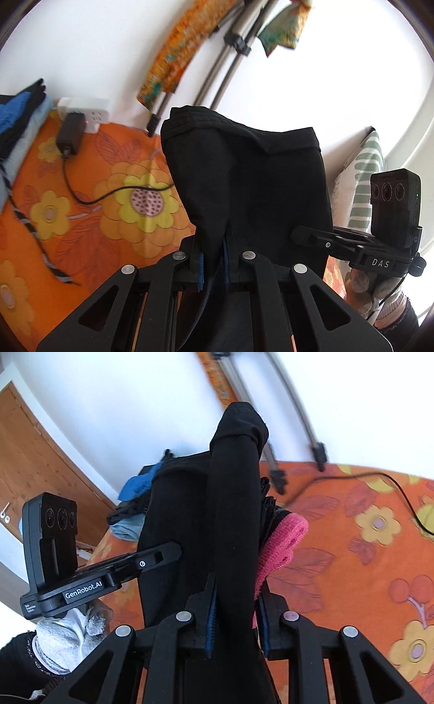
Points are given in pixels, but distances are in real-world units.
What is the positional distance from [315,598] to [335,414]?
0.898 feet

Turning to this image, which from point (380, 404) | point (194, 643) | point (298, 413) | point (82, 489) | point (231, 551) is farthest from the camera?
point (82, 489)

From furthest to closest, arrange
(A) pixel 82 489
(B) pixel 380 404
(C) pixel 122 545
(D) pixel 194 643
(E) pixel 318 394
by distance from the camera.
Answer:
1. (A) pixel 82 489
2. (C) pixel 122 545
3. (E) pixel 318 394
4. (B) pixel 380 404
5. (D) pixel 194 643

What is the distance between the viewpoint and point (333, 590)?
0.689ft

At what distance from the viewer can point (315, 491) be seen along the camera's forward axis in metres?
0.308

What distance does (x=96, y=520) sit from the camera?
1608mm

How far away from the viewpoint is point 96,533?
1.625m

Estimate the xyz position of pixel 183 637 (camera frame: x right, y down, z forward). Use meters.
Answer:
(-0.014, 0.042, 0.068)

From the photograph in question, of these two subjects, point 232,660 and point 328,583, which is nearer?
point 232,660

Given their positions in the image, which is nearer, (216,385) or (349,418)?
(349,418)

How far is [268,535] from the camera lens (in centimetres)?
10.4

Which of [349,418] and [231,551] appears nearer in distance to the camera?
[231,551]

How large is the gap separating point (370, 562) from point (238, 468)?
225 millimetres

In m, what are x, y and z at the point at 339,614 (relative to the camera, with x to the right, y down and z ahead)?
(0.144, 0.103, 0.189)

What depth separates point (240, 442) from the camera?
9.5cm

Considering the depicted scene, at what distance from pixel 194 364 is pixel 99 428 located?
0.625 metres

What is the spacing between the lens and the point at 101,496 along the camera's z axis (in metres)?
1.618

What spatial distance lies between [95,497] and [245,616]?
190.1 cm

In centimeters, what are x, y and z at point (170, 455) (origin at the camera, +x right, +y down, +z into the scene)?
(-13.7, -20.6, 53.5)

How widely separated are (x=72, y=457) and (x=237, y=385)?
1663mm

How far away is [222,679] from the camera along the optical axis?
9.6 cm

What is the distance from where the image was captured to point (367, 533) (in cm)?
21.9

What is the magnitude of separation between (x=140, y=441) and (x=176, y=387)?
32.3 cm
